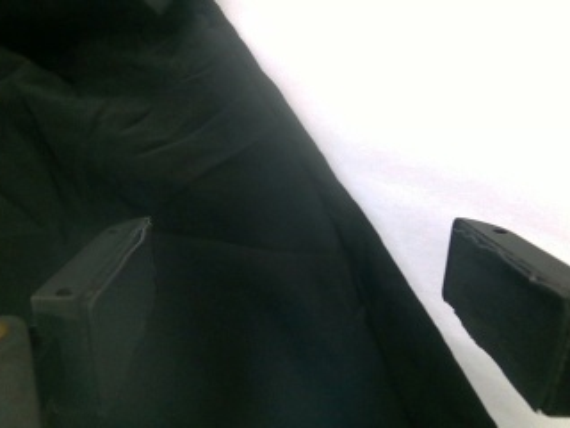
Q: The surface at (97, 350) — depth? Give it in inches.
A: 2.3
Q: Looking at this photo, what's the depth of the surface at (232, 270)? Give it in inches.
A: 5.7
Q: what depth is the surface at (236, 391) at
Give it in inches.
A: 4.8
Q: the camera and the surface at (200, 93) less than 5.2 inches apart? (yes/no)
A: no
Q: Is it the surface at (553, 200) or the surface at (25, 382) that's farther from the camera?
A: surface at (553, 200)
Q: Tell me how far it is between the surface at (553, 200) and the surface at (200, 93). Give it in inches.
A: 6.4
